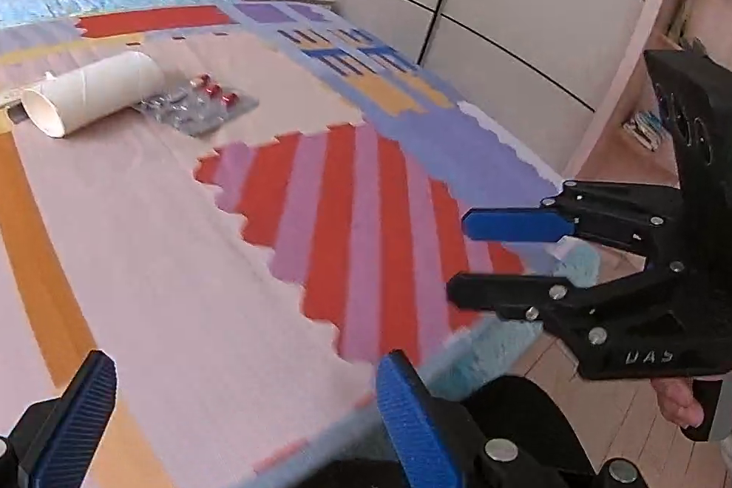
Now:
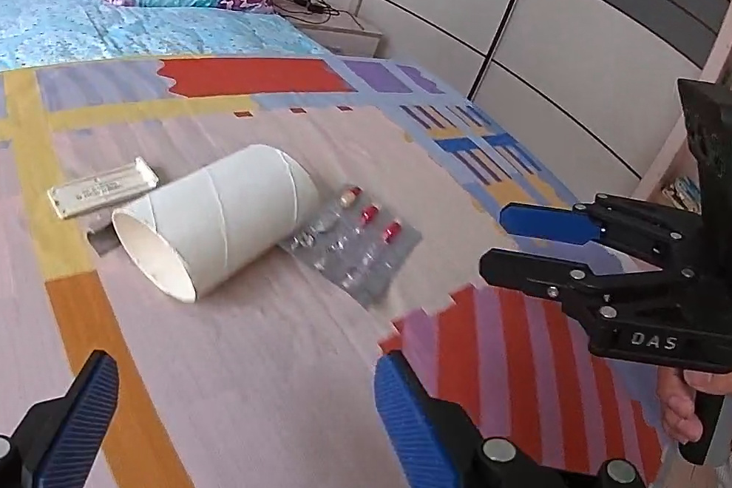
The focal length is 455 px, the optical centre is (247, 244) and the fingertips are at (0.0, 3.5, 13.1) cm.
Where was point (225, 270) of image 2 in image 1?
[86, 117]
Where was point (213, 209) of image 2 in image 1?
[79, 84]
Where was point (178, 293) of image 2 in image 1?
[55, 134]
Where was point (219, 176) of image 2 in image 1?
[89, 69]
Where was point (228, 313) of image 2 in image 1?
[88, 143]
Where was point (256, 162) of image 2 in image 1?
[120, 61]
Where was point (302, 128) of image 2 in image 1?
[177, 48]
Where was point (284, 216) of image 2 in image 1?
[132, 87]
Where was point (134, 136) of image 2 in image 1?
[50, 63]
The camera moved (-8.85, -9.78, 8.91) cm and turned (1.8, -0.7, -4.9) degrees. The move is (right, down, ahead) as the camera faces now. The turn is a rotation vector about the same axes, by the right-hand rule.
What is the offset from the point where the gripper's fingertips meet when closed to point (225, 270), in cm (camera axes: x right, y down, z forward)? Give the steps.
Same point in image 1: (86, 117)
Lens distortion: too large to triangulate
Depth by eye ≈ 19.9 cm
Right of the camera = (x − centre x) × depth / focal length = (225 − 247) × 19.9 / 455 = -1.0 cm
Down from the camera = (y − centre y) × depth / focal length = (270 − 244) × 19.9 / 455 = 1.1 cm
Offset = (right, down, depth) − fingertips = (-1.0, 1.1, 19.9) − (0.0, 3.5, 13.1) = (-1.0, -2.4, 6.8) cm
If I closed now, would that point be between the fingertips? no
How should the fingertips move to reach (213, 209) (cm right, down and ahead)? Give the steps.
Same point in image 1: (79, 84)
Lens distortion: too large to triangulate
Depth by eye ≈ 20.3 cm
Right of the camera = (x − centre x) × depth / focal length = (213 − 247) × 20.3 / 455 = -1.5 cm
Down from the camera = (y − centre y) × depth / focal length = (209 − 244) × 20.3 / 455 = -1.6 cm
Offset = (right, down, depth) − fingertips = (-1.5, -1.6, 20.3) − (0.0, 3.5, 13.1) = (-1.5, -5.1, 7.2) cm
If I closed now, would that point be between the fingertips? no
